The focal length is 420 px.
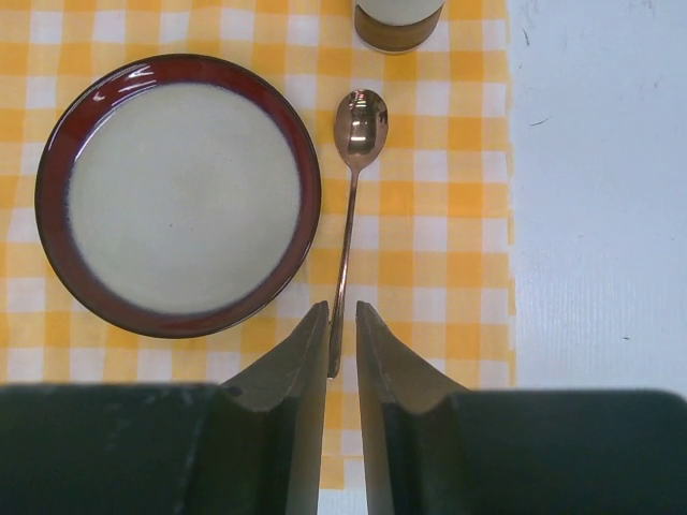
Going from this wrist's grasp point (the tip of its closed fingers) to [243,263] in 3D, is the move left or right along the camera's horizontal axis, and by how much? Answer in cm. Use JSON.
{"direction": "left", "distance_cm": 7.2}

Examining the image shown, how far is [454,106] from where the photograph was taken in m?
0.31

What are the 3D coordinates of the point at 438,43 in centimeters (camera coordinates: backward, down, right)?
(-31.6, -16.7, 7.1)

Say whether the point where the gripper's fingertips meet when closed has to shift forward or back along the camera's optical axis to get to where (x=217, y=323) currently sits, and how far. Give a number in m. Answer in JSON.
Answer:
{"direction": "forward", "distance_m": 0.139}

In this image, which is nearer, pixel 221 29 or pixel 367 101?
pixel 367 101

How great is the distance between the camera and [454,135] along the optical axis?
31.3 cm

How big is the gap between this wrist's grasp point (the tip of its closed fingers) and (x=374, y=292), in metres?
0.16

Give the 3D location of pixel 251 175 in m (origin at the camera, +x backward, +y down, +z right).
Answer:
(-0.306, -0.064, -0.068)

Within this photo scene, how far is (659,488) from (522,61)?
0.35 metres

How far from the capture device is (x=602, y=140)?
315 millimetres

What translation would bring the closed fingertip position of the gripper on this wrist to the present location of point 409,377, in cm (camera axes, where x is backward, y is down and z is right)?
(6.7, 0.5, 1.4)

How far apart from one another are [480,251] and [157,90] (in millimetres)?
267

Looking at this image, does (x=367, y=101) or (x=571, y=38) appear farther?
(x=571, y=38)

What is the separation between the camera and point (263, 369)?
8.7cm

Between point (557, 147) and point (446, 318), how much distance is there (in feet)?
0.51

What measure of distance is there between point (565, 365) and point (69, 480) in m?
0.34

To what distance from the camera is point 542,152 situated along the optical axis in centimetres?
31.4

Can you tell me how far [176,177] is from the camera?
306mm

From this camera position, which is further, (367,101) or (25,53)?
(25,53)

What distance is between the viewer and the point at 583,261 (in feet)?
1.01

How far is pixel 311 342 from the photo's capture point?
103 millimetres

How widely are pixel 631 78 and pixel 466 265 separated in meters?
0.19

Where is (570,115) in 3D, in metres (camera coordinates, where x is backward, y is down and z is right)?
(-0.316, -0.113, 0.172)

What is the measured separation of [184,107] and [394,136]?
0.517 ft

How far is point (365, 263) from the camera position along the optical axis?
12.14 inches
